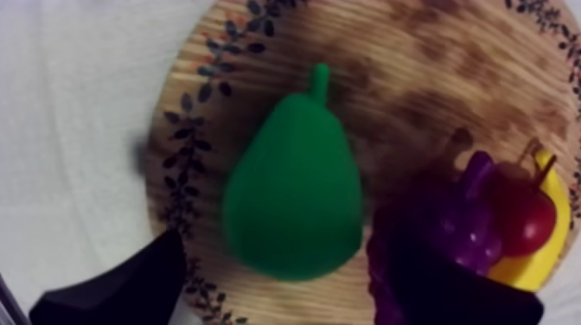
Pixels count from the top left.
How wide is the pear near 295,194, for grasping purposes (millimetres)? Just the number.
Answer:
56
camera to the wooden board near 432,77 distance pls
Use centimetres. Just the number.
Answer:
15.8
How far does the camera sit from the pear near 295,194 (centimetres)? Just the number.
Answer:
12.5
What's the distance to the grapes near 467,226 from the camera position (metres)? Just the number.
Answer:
0.136
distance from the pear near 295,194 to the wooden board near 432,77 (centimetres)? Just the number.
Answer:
9.4
